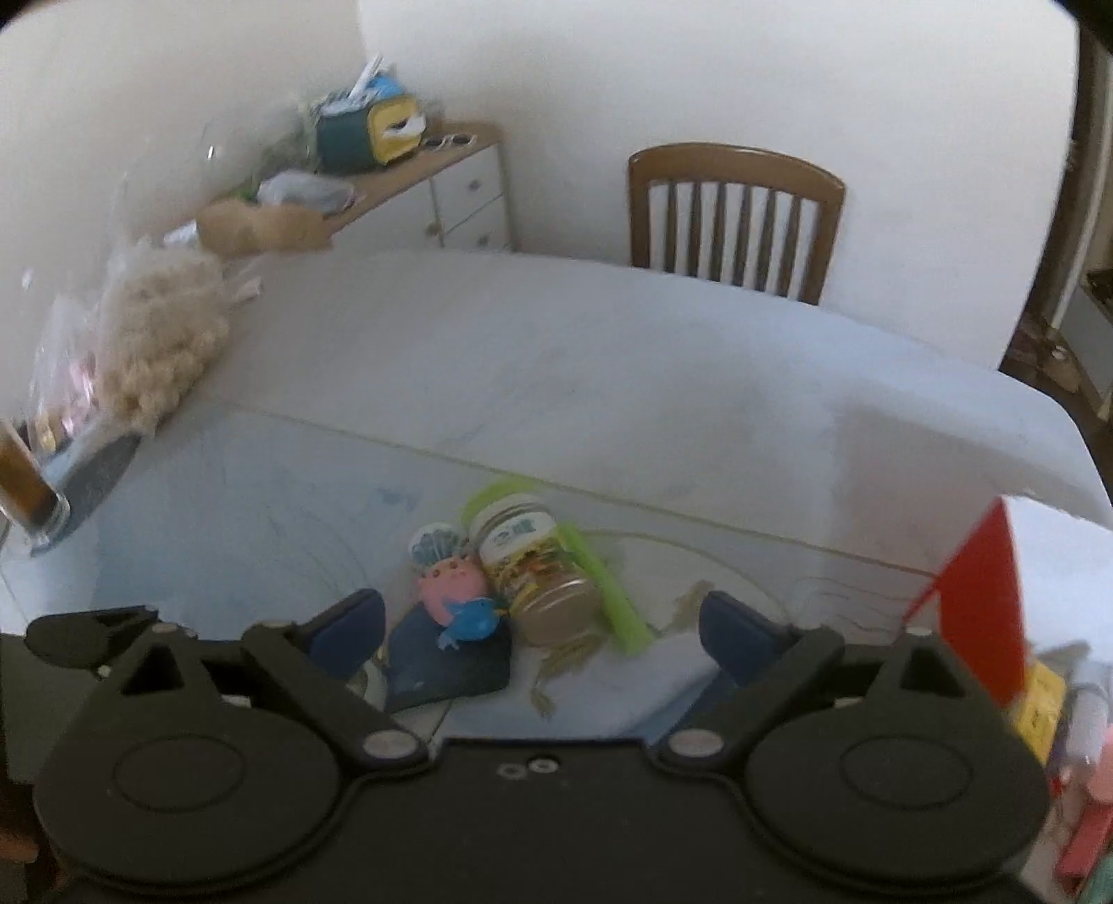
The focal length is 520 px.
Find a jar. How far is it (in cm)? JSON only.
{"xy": [554, 601], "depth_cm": 23.0}
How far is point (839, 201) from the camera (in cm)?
80.2
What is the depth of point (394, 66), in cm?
93.0
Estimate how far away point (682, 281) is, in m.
0.487
